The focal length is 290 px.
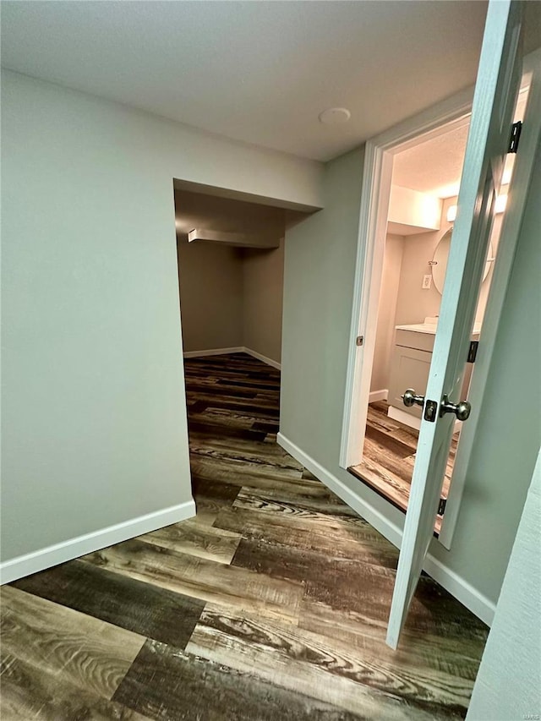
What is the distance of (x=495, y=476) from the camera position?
1.17 metres

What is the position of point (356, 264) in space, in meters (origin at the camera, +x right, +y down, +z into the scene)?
(0.48, -0.53, 1.63)

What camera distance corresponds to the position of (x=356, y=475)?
182cm

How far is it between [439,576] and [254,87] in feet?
7.33

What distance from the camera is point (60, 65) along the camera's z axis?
1.01 metres

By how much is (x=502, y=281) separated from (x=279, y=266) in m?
4.18

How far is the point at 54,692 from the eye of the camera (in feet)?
3.25

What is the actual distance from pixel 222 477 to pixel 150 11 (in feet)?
7.39

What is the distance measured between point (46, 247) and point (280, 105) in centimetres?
111

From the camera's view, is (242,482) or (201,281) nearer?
(242,482)

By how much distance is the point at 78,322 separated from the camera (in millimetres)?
1300

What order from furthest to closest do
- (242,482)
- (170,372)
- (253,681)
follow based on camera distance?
1. (242,482)
2. (170,372)
3. (253,681)

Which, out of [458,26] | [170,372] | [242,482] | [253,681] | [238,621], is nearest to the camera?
[458,26]

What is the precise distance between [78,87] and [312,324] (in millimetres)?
1607

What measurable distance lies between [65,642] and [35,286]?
141 centimetres

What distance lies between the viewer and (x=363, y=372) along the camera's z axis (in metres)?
1.77

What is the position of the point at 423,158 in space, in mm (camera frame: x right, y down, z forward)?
(968, -1274, 1848)

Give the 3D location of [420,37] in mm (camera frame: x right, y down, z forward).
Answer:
(443, -954, 866)

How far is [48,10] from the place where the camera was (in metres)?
0.81

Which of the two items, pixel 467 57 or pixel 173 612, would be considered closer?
pixel 467 57

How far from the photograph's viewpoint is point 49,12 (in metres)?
0.81

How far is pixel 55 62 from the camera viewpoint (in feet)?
3.27
